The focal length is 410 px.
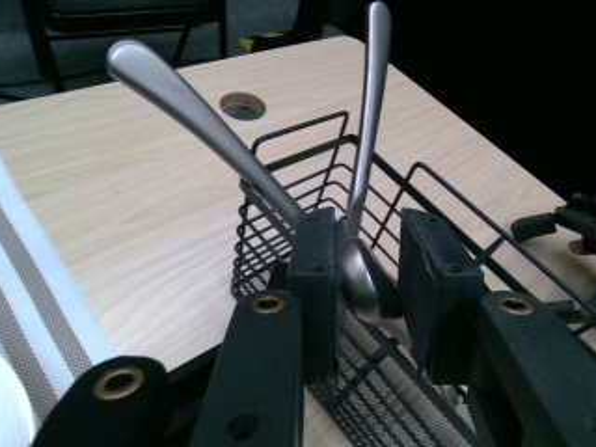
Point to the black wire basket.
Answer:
(313, 157)

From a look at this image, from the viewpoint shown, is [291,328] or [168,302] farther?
[168,302]

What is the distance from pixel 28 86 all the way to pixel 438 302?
156.3 cm

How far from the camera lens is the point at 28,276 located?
28.6 cm

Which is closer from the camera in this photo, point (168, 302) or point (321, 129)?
point (168, 302)

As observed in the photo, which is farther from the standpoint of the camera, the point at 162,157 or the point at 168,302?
the point at 162,157

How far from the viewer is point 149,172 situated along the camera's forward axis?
36.1 cm

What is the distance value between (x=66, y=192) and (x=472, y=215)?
1.199 ft

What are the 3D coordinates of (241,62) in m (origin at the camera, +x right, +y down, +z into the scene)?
(-0.067, -0.194, 0.493)

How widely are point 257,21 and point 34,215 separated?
171.8 centimetres

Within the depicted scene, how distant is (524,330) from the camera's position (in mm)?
61

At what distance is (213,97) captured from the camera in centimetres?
44.1

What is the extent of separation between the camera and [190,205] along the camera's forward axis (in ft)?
1.134

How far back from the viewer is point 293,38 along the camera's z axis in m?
1.605

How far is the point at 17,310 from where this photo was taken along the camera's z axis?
27.1cm

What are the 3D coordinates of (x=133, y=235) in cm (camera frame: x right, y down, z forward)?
(-12.4, 0.9, 31.9)

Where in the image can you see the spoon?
(364,270)

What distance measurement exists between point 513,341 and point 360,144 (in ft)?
0.573

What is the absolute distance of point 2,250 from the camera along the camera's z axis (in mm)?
295
